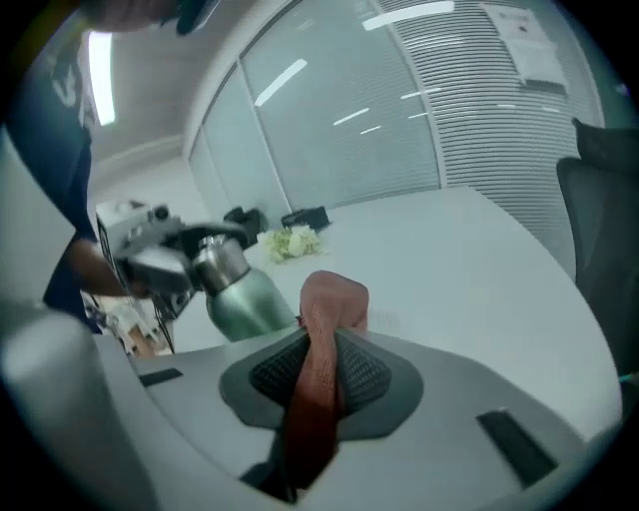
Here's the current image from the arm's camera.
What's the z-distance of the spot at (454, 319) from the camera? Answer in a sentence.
It's about 4.7 inches away.
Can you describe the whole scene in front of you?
You are looking at a white table in an office-like room with glass partitions and blinds. A green bottle with a metallic top is by another gripper on the left, near a pale bunch of what look like flowers and some dark objects. A reddish-brown item is in front of you, a black chair stands on the right, and a person is partly visible on the left.
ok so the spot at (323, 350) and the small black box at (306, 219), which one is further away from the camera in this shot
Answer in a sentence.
The small black box is more distant.
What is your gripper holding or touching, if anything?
A reddish-brown, flexible-looking item
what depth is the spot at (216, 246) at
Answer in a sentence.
That's 4.5 inches.
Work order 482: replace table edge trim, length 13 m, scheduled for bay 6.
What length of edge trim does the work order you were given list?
The work order lists 13 m of edge trim.
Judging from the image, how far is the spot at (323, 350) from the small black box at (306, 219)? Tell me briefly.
20.6 inches
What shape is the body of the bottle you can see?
Cylindrical
